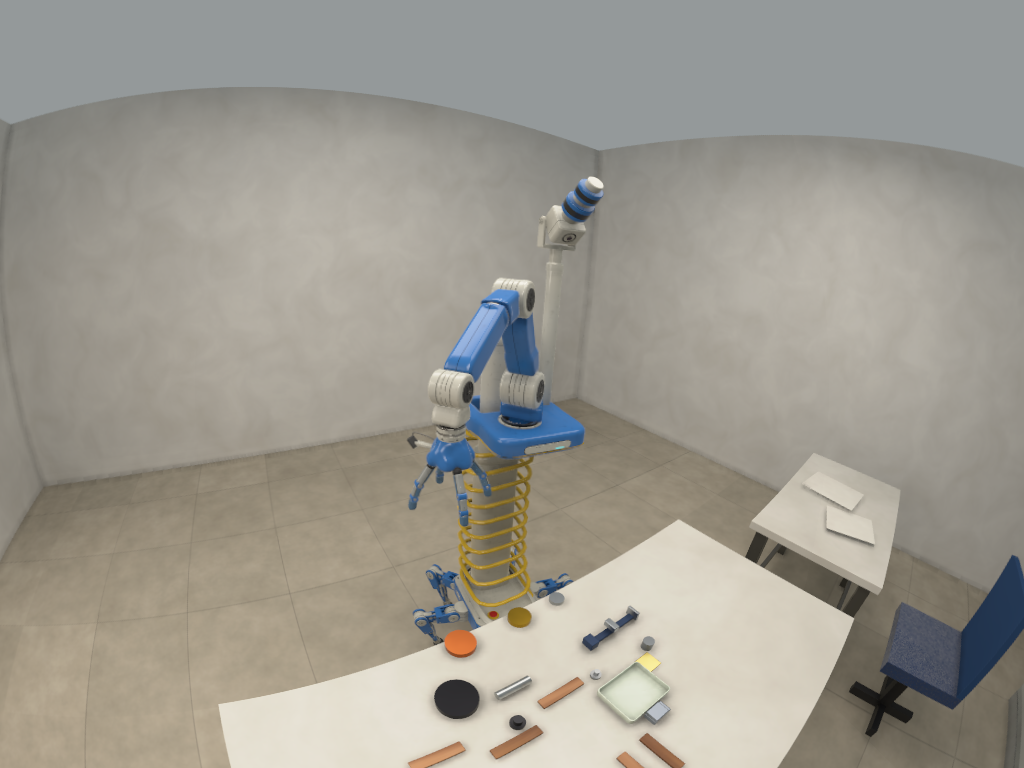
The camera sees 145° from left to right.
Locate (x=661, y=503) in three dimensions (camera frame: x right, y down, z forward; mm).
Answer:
(1110, 887, 2769)

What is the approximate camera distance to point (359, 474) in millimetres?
2879

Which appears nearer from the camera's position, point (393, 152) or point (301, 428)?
point (393, 152)

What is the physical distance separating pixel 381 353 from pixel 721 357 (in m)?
3.002

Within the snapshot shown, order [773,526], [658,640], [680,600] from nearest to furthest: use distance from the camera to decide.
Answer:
[658,640] < [680,600] < [773,526]

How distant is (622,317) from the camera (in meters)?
4.176

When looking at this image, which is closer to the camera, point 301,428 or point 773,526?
point 773,526

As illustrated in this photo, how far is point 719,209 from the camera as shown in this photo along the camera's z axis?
9.942 ft

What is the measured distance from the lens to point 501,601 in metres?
1.441

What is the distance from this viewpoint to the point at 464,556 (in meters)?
1.514

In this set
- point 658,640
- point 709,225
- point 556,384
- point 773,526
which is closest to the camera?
point 658,640

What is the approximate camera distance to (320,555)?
78.19 inches

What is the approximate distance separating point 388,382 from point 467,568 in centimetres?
217.5

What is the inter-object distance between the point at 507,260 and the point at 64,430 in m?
4.388

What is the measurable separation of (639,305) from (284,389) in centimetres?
344.1

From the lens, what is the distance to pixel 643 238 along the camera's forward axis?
148.94 inches

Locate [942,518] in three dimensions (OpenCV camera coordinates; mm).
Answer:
(3181, 994, 1623)

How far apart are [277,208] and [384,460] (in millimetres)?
2174

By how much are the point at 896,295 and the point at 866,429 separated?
3.370ft

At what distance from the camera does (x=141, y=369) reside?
2.160m

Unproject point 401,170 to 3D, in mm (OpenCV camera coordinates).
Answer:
(-919, -1776, 2951)

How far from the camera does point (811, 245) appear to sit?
2.413 m

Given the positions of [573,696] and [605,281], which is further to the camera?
[605,281]
